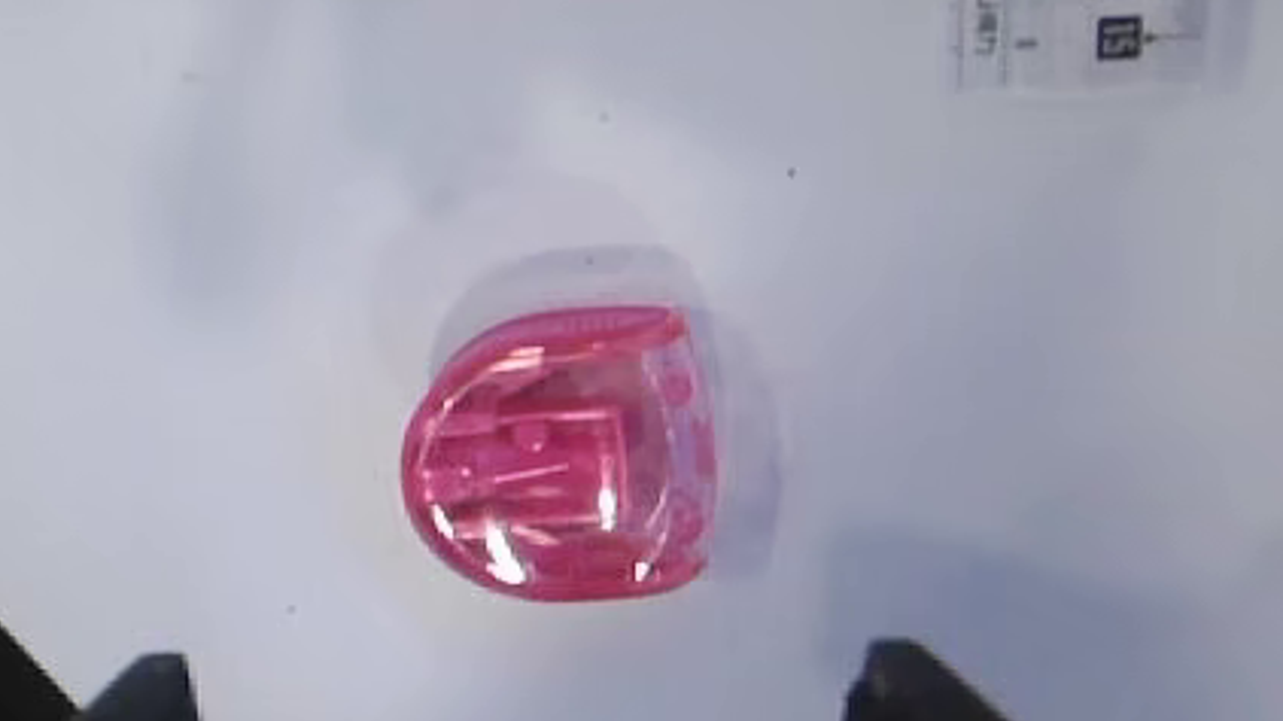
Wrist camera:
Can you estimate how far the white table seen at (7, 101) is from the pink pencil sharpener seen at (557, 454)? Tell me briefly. I get 90 millimeters.
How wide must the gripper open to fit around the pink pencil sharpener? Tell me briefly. About 40 millimeters across.
